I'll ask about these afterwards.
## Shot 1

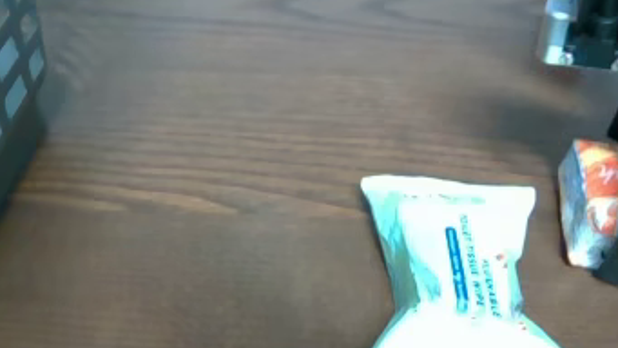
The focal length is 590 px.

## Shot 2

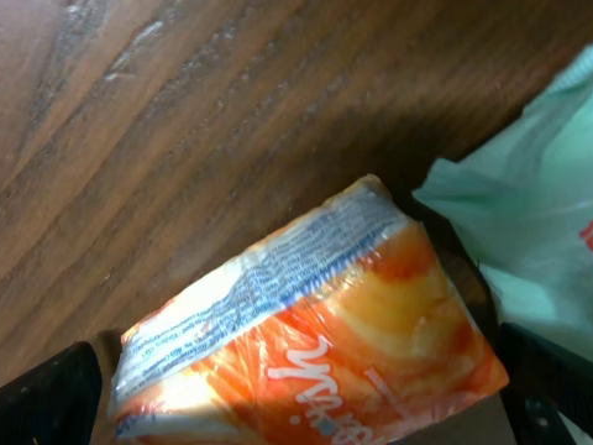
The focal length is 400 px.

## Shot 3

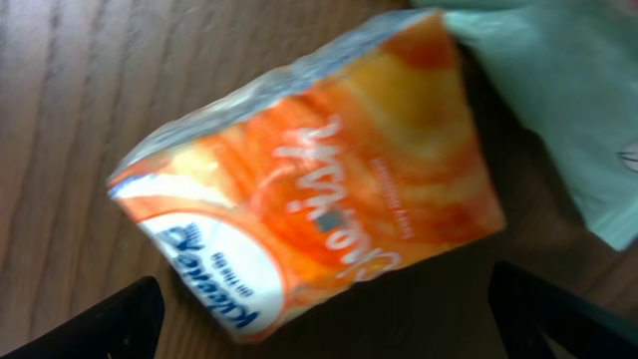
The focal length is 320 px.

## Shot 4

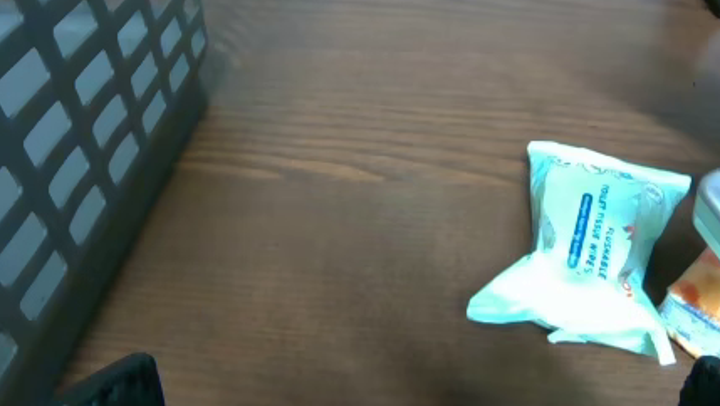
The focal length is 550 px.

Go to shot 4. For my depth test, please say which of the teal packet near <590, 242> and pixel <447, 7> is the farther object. Pixel <447, 7>.
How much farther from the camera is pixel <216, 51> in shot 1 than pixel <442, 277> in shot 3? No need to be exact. 32cm.
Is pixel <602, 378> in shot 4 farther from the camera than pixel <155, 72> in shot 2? Yes.
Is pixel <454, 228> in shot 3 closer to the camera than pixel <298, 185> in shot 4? Yes.
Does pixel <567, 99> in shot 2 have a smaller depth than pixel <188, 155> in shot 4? Yes.
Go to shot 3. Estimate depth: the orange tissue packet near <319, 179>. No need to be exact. Roughly 6cm.
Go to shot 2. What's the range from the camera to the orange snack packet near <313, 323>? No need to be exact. Roughly 7cm.
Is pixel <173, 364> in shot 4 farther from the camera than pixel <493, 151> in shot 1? No.
